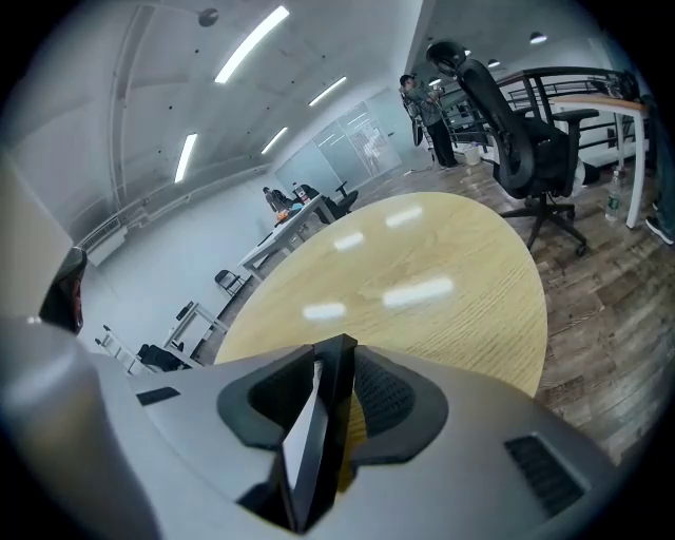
What is the distance between the camera and the tabletop near (422, 265) (inches)?
That's 6.7 in.
Am I right that the spot at pixel (354, 160) is closer to the camera than the spot at pixel (456, 237), or not? Reply YES or NO.
NO
how far between the tabletop near (422, 265) and the spot at pixel (281, 240)
I need it in inches.
Estimated: 35.4 in.
Which is closest to the camera between the spot at pixel (274, 234) and the spot at pixel (418, 164)?
Should be the spot at pixel (274, 234).
